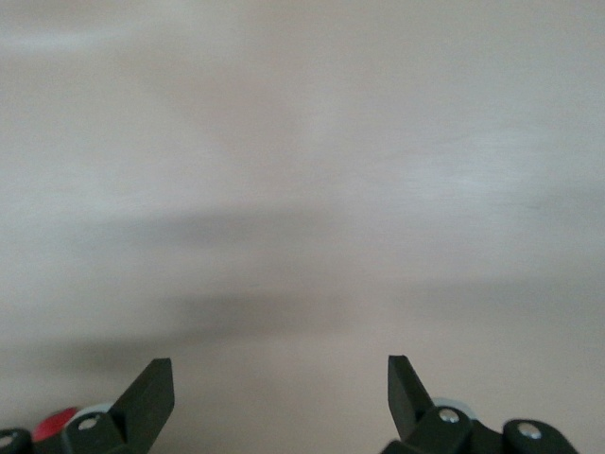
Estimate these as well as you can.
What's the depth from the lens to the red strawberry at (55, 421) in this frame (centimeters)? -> 33.8 centimeters
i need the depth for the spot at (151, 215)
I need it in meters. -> 0.329 meters
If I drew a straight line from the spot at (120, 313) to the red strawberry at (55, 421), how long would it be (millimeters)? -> 118 millimeters
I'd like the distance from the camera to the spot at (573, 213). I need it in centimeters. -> 30.3 centimeters
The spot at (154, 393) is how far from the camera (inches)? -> 5.2 inches
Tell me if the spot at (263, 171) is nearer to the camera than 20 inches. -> yes
